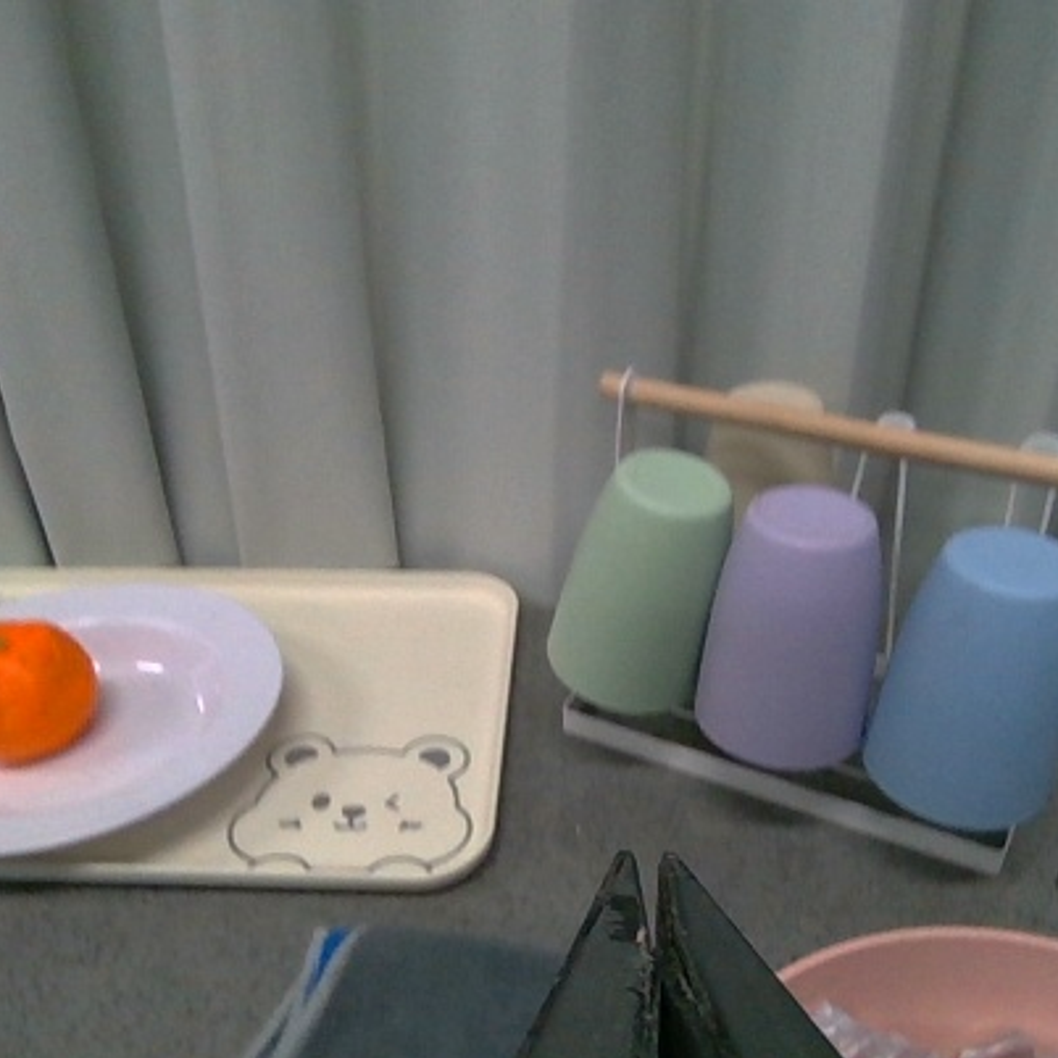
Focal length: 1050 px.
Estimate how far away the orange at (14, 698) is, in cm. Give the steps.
Real span ~ 7.1 cm
Endpoints: (14, 622), (14, 764)
Span in pixels = 764 - 622 = 142 px
Distance from the camera = focal length * real span / span in pixels = 1050 * 7.1 / 142 = 52.5 cm
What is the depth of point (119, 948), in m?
0.440
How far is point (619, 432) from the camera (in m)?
0.522
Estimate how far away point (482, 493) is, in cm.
64.7
